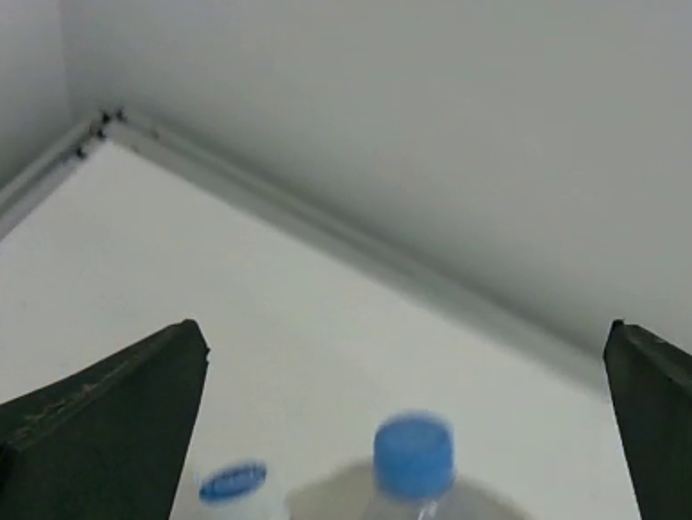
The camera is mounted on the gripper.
(1) Is it accurate to tell a viewer of this photo that the white cap @ x=242, y=502 sits on the left side of the blue cap @ x=415, y=442?
Solution: yes
(2) If x runs from the photo's left edge rightward, is the white cap @ x=242, y=502's x minus the blue cap @ x=415, y=442's x negative?
Solution: yes
